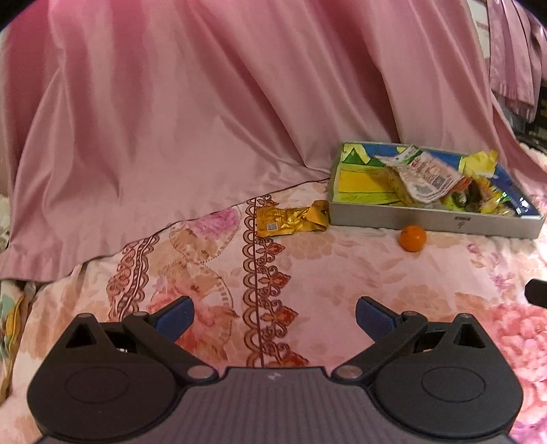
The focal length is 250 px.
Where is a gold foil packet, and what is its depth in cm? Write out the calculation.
Position in the image: (274, 221)
Edges: (256, 222), (328, 214)
Size in pixels = sqrt((328 - 256)**2 + (222 - 214)**2) = 72 px
Physical size ~ 9.7 cm
Distance from the camera = focal length * physical size / size in pixels = 250 * 9.7 / 72 = 33.7 cm
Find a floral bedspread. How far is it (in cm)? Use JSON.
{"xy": [274, 302], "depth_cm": 24.3}
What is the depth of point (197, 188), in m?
0.438
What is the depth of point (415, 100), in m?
0.398
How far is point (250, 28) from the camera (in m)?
0.312
